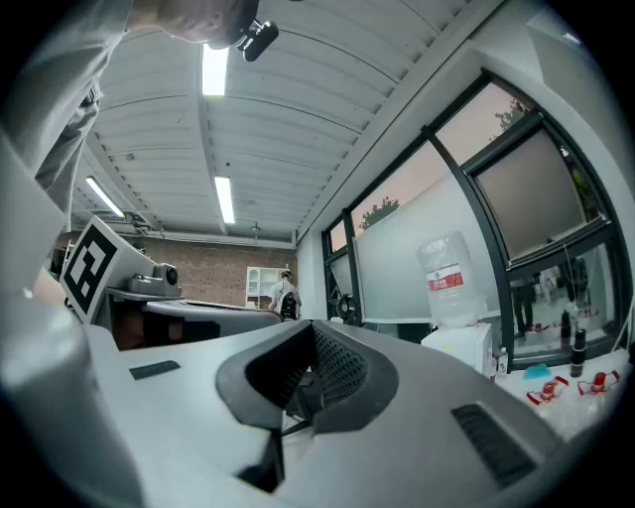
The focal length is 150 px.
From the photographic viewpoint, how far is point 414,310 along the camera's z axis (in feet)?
4.280

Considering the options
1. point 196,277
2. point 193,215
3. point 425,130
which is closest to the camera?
point 425,130

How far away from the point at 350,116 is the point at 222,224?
10.152 feet

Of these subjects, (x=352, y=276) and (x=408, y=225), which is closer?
(x=408, y=225)

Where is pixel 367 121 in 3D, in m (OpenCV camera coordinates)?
(0.612, -1.495, 1.381)

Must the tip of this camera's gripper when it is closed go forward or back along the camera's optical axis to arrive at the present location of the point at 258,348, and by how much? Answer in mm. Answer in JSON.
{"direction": "back", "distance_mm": 47}

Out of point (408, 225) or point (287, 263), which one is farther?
point (287, 263)

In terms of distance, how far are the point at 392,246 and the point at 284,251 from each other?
2852mm

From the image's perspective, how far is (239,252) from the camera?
3490 mm

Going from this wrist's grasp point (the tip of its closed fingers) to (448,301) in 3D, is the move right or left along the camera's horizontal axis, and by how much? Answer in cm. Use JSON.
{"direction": "right", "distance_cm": 61.0}

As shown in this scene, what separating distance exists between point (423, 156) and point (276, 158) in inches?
70.45

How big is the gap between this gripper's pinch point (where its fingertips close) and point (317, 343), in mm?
20

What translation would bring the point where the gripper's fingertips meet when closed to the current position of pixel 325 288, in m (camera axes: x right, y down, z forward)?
(0.225, 0.745, 2.899)

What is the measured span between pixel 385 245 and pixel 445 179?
1001 millimetres

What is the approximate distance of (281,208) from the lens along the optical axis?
2.908m

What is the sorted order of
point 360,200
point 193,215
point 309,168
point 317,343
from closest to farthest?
1. point 317,343
2. point 309,168
3. point 360,200
4. point 193,215

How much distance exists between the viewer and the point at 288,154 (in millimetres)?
1776

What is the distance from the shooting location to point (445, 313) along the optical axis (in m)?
0.528

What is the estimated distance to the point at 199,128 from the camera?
1055 mm

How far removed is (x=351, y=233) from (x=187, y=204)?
308.8cm

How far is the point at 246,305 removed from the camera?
298.9 centimetres

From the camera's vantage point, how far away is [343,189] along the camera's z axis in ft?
6.930

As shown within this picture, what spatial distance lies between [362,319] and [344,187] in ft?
6.399

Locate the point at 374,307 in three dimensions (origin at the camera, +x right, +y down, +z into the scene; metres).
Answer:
(0.786, 0.766, 1.836)

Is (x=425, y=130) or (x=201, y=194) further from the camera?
(x=201, y=194)

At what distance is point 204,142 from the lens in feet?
4.150

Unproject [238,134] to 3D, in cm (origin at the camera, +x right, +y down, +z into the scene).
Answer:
(-90.4, -135.8, 139.5)
